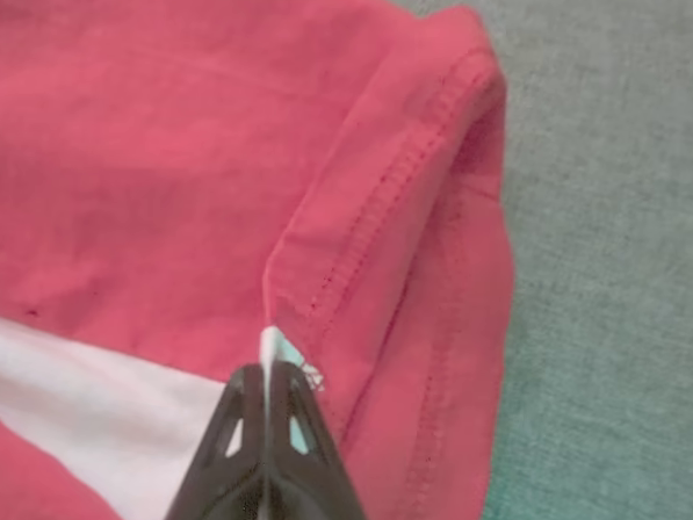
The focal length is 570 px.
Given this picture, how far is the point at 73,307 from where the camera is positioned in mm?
131

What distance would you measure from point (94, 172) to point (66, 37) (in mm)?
36

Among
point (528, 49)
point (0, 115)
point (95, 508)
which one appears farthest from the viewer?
point (528, 49)

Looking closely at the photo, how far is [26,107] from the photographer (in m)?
0.134

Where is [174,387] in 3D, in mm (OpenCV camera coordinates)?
(-40, 29, 126)

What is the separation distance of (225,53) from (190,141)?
0.022 metres

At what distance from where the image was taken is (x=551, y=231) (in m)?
0.149

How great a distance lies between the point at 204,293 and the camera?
0.438 ft

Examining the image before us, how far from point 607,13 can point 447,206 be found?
0.284 ft

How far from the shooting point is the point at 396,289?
0.120m

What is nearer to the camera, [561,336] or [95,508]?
[95,508]

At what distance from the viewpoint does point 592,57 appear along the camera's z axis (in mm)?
169

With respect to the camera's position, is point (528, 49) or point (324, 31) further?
point (528, 49)

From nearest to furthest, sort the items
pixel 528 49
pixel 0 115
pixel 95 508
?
pixel 95 508, pixel 0 115, pixel 528 49

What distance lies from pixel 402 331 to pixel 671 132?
8.8cm

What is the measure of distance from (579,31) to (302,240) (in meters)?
0.106

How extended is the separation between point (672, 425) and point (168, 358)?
0.113 m

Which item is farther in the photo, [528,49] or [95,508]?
[528,49]

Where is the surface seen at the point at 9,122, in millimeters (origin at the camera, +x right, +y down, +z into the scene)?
(-81, -34, 132)

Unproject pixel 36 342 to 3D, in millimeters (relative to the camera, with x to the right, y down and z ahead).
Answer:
(-75, 20, 128)

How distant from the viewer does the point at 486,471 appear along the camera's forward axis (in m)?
0.123

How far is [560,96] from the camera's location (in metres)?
0.164

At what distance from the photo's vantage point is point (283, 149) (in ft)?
0.448
